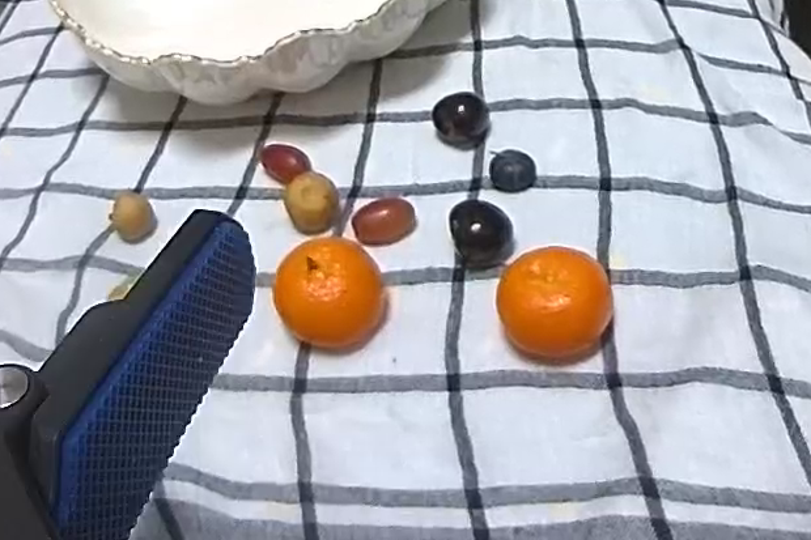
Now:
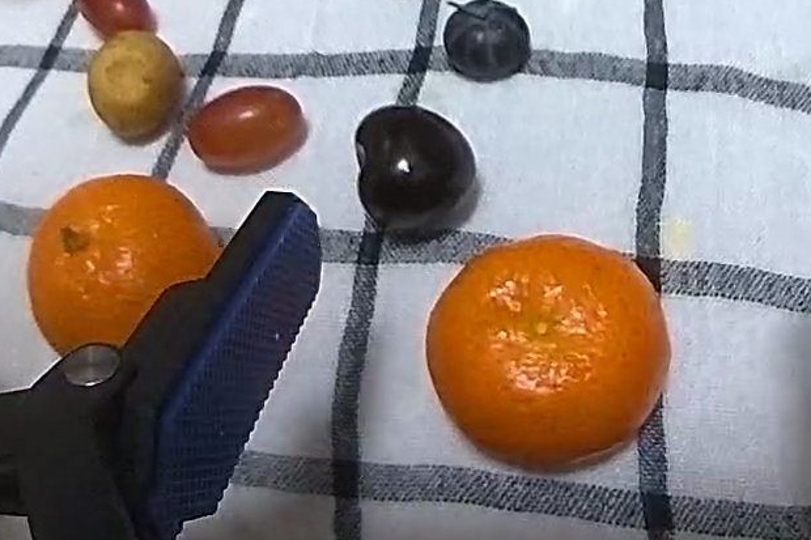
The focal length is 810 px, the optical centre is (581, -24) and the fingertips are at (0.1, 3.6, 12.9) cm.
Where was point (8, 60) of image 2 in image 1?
[210, 194]
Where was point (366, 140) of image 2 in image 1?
[455, 218]
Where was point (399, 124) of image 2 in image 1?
[472, 208]
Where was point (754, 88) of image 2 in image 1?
[658, 187]
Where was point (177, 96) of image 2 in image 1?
[336, 209]
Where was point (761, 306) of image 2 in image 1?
[661, 287]
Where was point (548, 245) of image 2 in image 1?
[552, 249]
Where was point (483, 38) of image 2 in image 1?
[511, 169]
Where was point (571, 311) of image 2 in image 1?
[563, 271]
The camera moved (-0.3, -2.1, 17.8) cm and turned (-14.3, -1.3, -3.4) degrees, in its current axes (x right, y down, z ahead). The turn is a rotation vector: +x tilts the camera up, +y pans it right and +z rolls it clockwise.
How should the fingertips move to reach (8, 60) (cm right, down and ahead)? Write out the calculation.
Match in image 1: (210, 194)
Lens distortion: too large to triangulate
Estimated depth ≈ 20.4 cm
Right of the camera ≈ -17.8 cm
Down from the camera ≈ 2.6 cm
Offset = (right, down, depth) - fingertips = (-17.8, 2.6, 20.4) - (0.1, 3.6, 12.9) = (-17.9, -1.0, 7.5) cm
Between the fingers? no
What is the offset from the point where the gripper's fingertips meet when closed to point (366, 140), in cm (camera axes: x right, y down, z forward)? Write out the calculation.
Match in image 1: (455, 218)
Lens distortion: small
Corrected for the turn = (455, 218) rotated by (14.3, 1.3, 3.4) degrees = (471, 2)
Parallax in y = 2 - 140 = -138 px
Pixels from centre = 2 - (-24) = 26 px
Depth = (focal length · move down - pixels from centre · move ahead) / parallax = (810 · (-2.1) - 26 · 17.8) / (-138) = (-1701 - 462.8) / (-138) = -2163.8 / (-138) = 15.7 cm
Right of the camera ≈ -4.3 cm
Down from the camera ≈ 3.3 cm
Offset = (right, down, depth) - fingertips = (-4.3, 3.3, 15.7) - (0.1, 3.6, 12.9) = (-4.4, -0.3, 2.8) cm
Between the fingers? no
